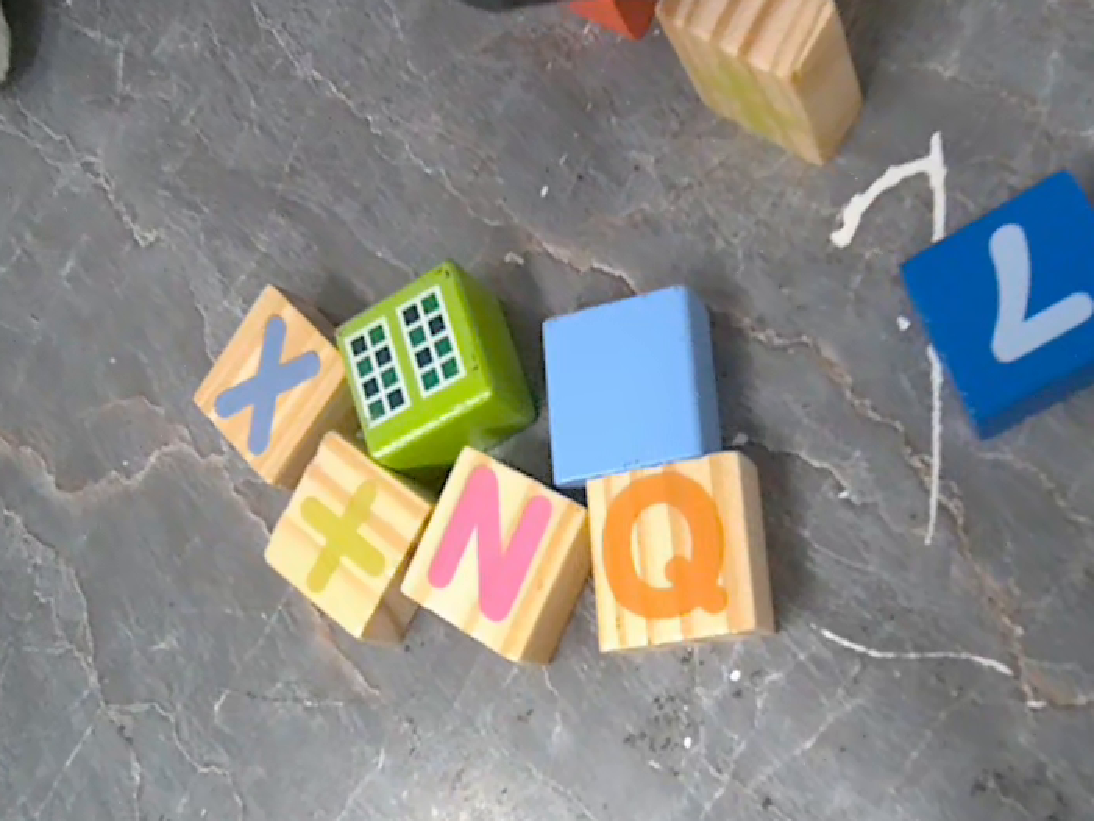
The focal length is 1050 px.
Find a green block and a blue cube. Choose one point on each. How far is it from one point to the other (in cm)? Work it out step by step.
Green block: pixel (433, 369), depth: about 19.9 cm
Blue cube: pixel (631, 381), depth: about 19.0 cm
Offset across the image: about 3.8 cm
Depth offset = 19.9 - 19.0 = 0.9 cm
Total distance = sqrt(offset across the image^2 + depth offset^2) = sqrt(3.8^2 + 0.9^2) = 3.9 cm
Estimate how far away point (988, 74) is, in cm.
18.9
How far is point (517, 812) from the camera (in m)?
0.204
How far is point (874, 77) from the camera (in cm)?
19.7
